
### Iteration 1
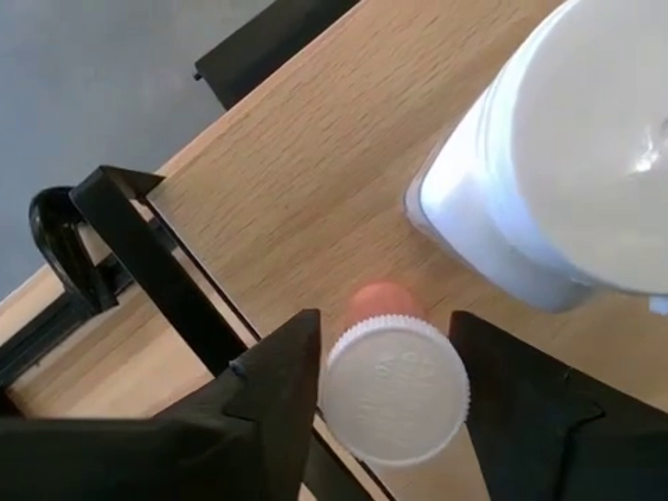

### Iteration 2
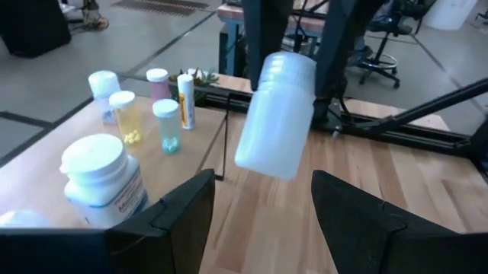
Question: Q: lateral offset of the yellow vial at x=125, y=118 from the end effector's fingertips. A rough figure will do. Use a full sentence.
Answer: Lining my fingers up with the yellow vial at x=125, y=118 takes a sideways move of 149 mm to the left.

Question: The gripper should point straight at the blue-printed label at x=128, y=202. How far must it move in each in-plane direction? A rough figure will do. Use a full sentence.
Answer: Lining the jaws up with the blue-printed label at x=128, y=202 requires a translation of 103 mm to the left and 59 mm down.

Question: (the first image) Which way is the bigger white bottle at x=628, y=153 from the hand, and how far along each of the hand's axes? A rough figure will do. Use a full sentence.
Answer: The arm brings its fingertips to the bigger white bottle at x=628, y=153 by translating the gripper 22 mm to the right, 49 mm up and 44 mm back.

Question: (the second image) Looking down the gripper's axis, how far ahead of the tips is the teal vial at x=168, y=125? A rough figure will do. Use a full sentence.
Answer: Only counting the approach direction, the teal vial at x=168, y=125 is forward of the fingertip plane by 163 mm.

